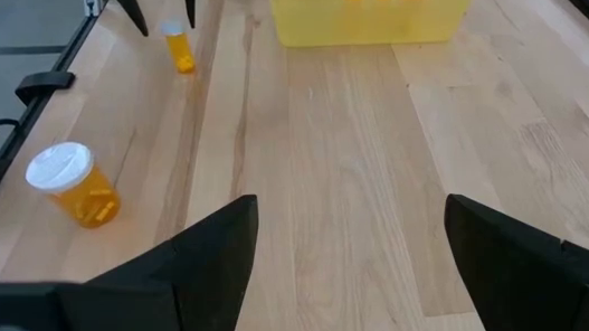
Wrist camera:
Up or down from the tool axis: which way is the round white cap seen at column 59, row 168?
down
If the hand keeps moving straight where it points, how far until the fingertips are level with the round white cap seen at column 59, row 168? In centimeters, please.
15.0
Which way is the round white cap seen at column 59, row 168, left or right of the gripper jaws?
left
